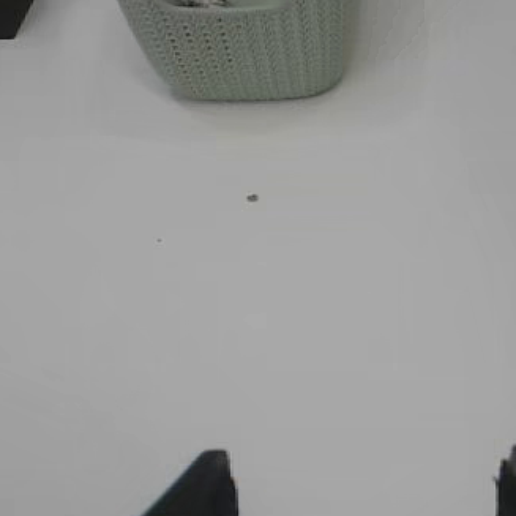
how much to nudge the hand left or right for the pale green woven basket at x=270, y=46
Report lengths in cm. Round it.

Left by 5 cm.

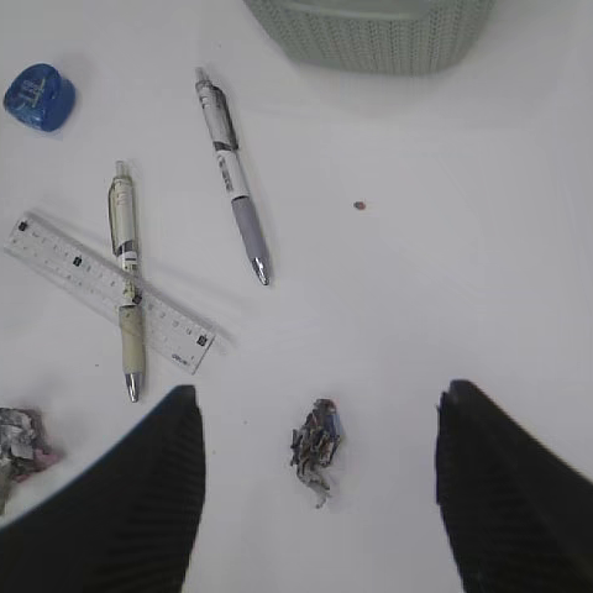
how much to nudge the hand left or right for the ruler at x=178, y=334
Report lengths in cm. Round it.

Left by 7 cm.

